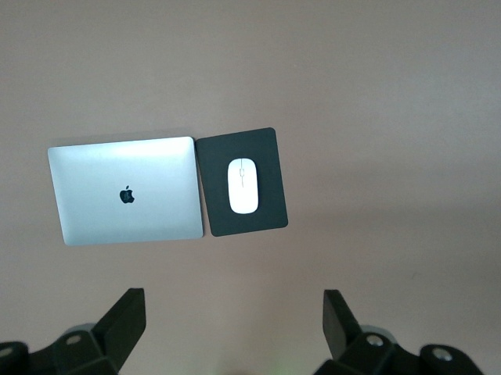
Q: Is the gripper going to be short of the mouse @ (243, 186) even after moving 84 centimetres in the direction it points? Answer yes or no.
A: No.
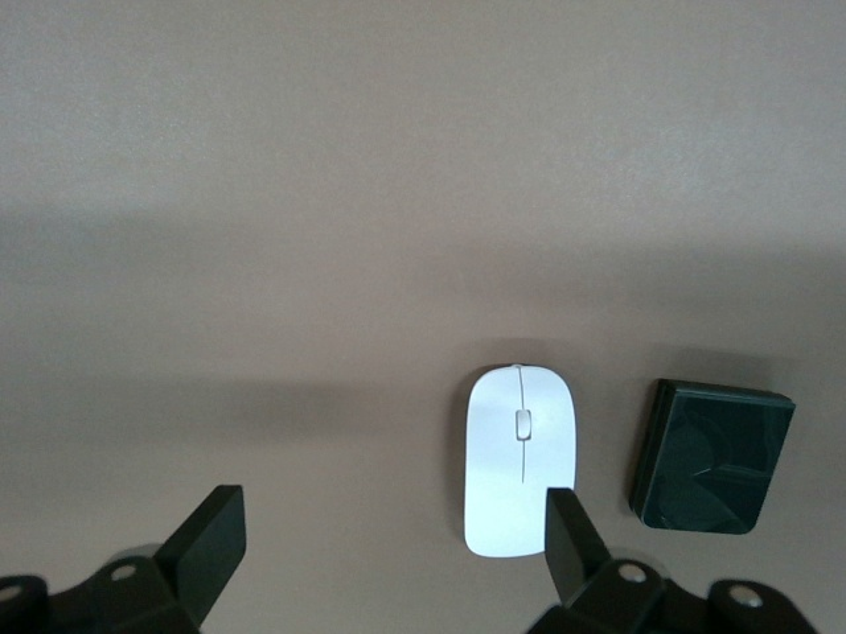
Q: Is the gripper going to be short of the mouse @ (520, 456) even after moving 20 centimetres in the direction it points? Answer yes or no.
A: No.
